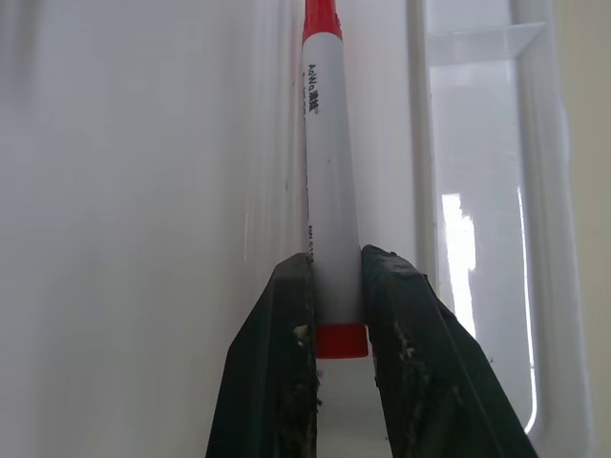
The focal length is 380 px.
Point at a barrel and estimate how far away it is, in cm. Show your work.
Location: (325, 181)
Opposite edges: (306, 181), (352, 177)
Size in the image = √((352 - 306)² + (181 - 177)²) = 46 px
True size ≈ 1.2 cm
Distance = focal length · true size / size in the image = 380 · 1.2 / 46 = 9.9 cm
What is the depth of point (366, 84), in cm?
14.0
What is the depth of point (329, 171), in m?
0.097
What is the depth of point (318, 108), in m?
0.103
